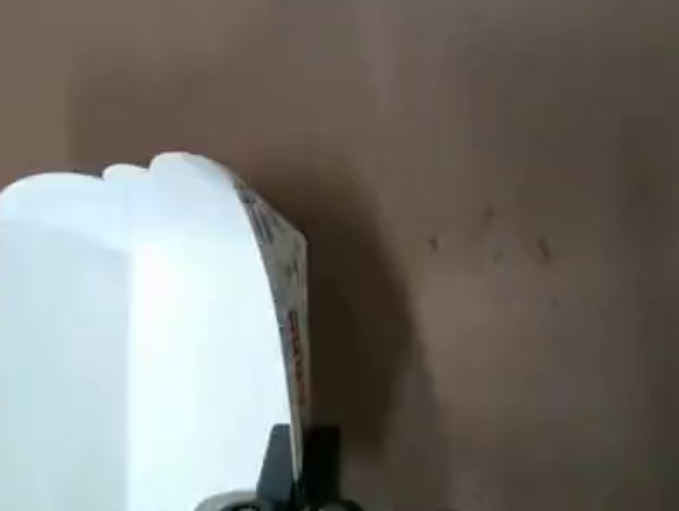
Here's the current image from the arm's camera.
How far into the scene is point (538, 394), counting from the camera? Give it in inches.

7.0

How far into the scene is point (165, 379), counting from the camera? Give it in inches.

8.1

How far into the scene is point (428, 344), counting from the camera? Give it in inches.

7.3

